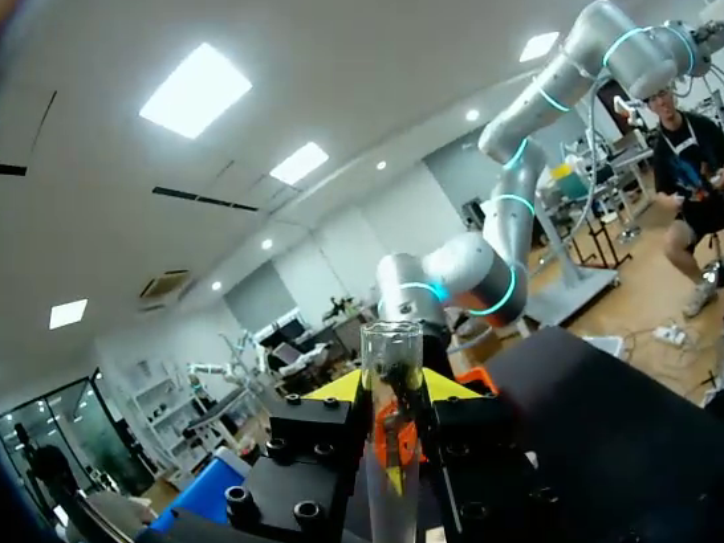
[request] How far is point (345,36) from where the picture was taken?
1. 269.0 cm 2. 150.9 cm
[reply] 2
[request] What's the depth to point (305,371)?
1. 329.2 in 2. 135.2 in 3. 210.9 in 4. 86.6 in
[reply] 4
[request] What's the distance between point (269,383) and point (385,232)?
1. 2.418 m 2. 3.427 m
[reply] 2
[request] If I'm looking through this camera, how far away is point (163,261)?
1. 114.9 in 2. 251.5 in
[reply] 1
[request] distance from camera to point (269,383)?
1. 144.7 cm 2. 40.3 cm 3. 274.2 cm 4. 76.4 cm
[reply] 3
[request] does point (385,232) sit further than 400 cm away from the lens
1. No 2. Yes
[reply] 2
